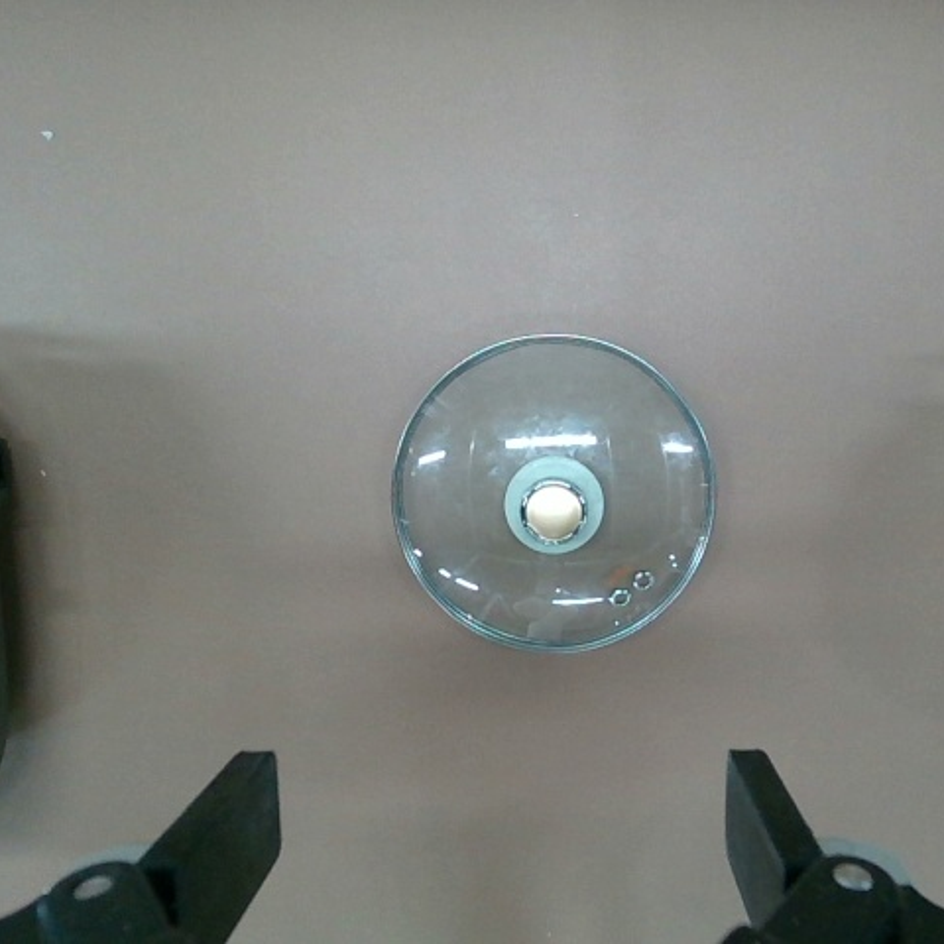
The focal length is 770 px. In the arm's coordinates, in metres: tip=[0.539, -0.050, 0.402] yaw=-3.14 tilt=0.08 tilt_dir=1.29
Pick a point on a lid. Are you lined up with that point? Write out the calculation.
Lid: at (553, 471)
Going straight down, the gripper lands at: (549, 486)
Error right in the image: about 0.003 m
Error up in the image: about 0.008 m
Image right, in the arm's axes = (cos(yaw), sin(yaw)) = (cos(-3.14), sin(-3.14)) = (-1.000, -0.002)
Image up, in the arm's axes = (-sin(yaw), cos(yaw)) = (0.002, -1.000)
Move = error right * image right + error up * image up = 0.003 * (-1.000, -0.002) + 0.008 * (0.002, -1.000) = (-0.003, -0.008) m
New position = tip + move = (0.539, -0.050) + (-0.003, -0.008) = (0.536, -0.058) m
Distance to move = sqrt((-0.003)^2 + (-0.008)^2) = 0.009 m
Lined up (within 0.02 m)? 0.009 < 0.02, so yes
